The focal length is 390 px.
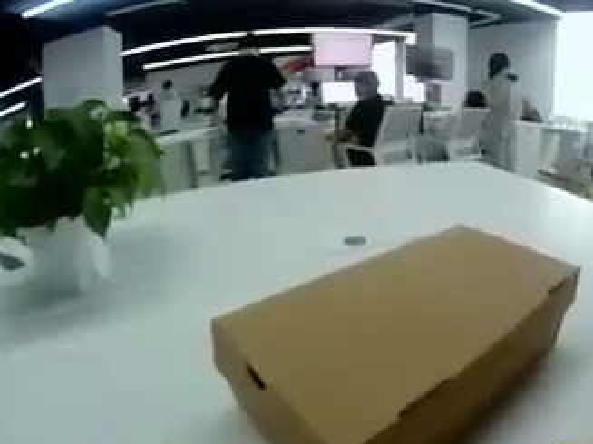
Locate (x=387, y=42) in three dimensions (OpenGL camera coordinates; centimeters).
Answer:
(144.4, 328.1, -624.0)

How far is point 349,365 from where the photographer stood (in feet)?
0.694

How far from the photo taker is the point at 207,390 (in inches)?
12.90

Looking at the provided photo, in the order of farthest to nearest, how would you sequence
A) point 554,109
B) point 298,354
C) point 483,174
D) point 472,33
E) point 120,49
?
1. point 472,33
2. point 120,49
3. point 554,109
4. point 483,174
5. point 298,354

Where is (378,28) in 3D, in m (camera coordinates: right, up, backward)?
(1.307, 3.665, -6.394)

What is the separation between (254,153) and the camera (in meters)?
2.951

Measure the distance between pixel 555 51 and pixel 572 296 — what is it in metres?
6.088

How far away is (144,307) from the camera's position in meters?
0.491

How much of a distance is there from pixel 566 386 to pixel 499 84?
3.575 m

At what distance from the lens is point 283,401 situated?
0.627 feet

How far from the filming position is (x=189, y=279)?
0.554 metres

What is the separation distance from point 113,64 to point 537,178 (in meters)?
6.148

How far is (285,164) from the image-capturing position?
325.9 centimetres

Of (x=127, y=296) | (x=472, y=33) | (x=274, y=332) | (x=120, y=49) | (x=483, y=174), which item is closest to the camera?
(x=274, y=332)

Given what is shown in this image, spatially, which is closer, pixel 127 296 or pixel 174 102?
pixel 127 296

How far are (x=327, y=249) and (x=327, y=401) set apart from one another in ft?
1.406

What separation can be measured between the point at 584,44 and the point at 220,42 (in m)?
5.833

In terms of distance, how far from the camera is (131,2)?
4.302 metres

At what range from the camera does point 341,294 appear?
0.950 feet

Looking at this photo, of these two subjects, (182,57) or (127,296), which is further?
(182,57)

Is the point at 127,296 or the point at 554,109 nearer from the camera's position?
the point at 127,296

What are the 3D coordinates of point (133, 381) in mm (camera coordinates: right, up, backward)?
(-177, -153, -348)

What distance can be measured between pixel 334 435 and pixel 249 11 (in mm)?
6667
